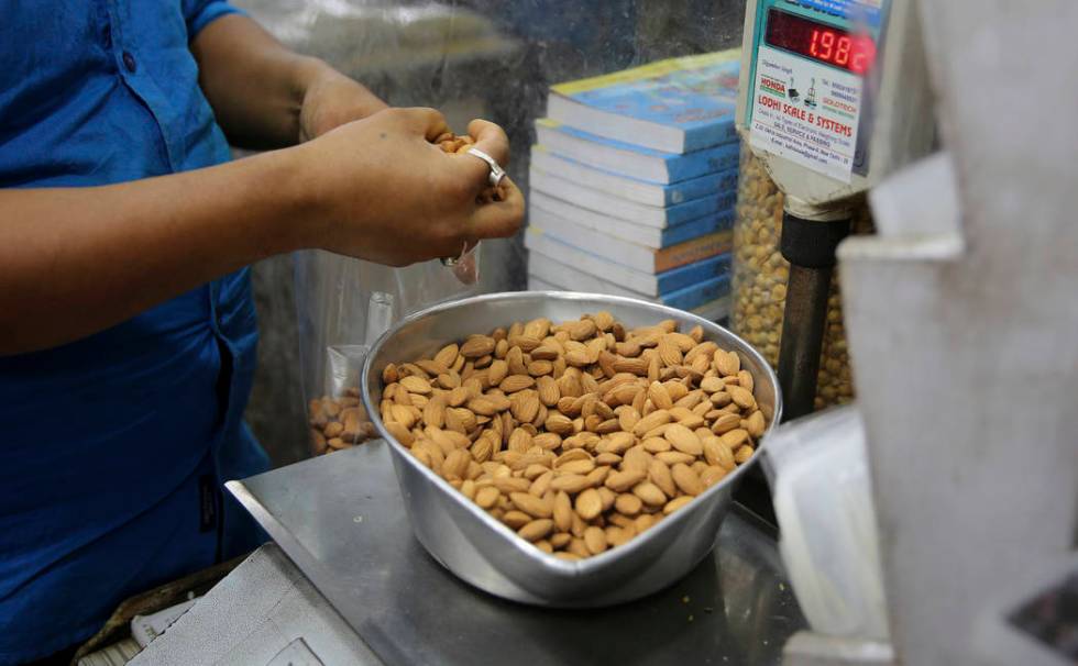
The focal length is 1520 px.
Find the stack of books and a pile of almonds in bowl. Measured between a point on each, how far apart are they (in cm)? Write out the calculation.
Stack of books: at (639, 185), depth ~ 123.1 cm
Pile of almonds in bowl: at (578, 424), depth ~ 100.0 cm
Offset across the image ~ 18.8 cm
Depth offset = 123.1 - 100.0 = 23.1 cm
Distance = sqrt(offset across the image**2 + depth offset**2) = sqrt(18.8**2 + 23.1**2) = 29.8 cm
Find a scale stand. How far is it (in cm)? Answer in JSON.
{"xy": [806, 304], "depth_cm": 104.1}
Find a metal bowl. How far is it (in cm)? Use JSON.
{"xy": [499, 542], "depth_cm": 88.5}
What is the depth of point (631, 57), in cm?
134.8
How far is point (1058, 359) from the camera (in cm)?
66.2
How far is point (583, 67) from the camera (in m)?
1.371
